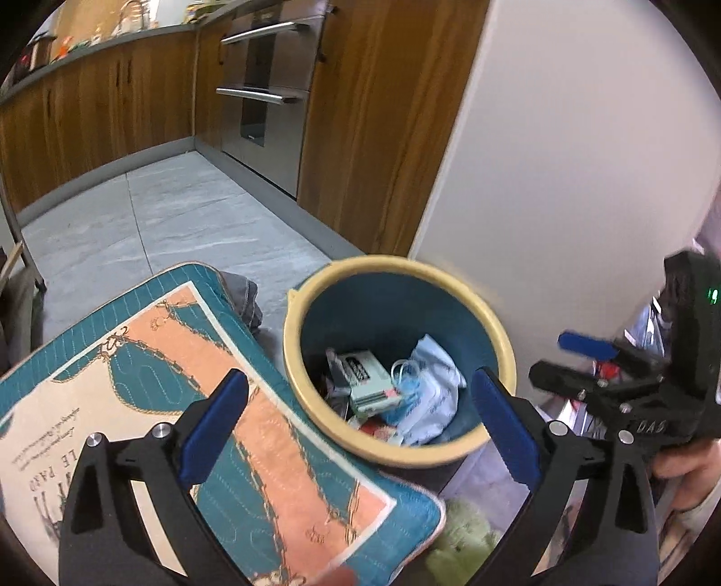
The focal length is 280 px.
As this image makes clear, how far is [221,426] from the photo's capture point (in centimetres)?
8.1

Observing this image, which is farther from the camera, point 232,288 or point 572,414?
point 572,414

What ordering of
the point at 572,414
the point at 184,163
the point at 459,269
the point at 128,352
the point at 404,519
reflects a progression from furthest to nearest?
1. the point at 184,163
2. the point at 572,414
3. the point at 459,269
4. the point at 128,352
5. the point at 404,519

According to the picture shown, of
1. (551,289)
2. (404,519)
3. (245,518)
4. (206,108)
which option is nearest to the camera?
(245,518)

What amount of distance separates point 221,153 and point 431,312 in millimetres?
1128

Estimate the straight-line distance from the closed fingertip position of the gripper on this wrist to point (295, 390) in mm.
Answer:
109

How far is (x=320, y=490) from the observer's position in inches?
7.22

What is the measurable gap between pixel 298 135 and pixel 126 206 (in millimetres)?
799

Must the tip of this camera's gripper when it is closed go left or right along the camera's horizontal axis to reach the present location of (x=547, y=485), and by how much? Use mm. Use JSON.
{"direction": "right", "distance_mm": 46}

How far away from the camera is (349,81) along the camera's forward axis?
17.35 inches

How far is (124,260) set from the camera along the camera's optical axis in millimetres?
604

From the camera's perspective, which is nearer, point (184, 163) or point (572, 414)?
point (572, 414)

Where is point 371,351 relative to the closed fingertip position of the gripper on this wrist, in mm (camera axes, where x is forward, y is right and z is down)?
(327, 25, 58)

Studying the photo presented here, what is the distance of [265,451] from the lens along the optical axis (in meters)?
0.199

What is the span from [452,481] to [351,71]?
809 millimetres

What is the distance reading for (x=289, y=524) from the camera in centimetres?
15.8

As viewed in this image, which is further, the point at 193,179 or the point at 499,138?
the point at 193,179

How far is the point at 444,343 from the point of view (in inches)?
15.32

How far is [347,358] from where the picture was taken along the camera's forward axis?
0.443 meters

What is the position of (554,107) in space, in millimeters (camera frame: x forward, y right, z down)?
(175, 199, -190)

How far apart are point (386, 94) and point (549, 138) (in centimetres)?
32.6

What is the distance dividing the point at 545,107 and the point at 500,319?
275 millimetres

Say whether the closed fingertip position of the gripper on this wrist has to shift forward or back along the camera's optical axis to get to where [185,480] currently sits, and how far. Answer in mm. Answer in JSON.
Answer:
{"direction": "back", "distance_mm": 78}

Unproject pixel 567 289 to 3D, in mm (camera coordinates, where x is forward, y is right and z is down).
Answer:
(255, 246, -8)

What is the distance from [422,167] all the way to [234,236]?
583 millimetres

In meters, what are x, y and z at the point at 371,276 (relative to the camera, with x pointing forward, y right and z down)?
(0.360, 0.019, -0.026)

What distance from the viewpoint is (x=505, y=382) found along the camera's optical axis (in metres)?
0.259
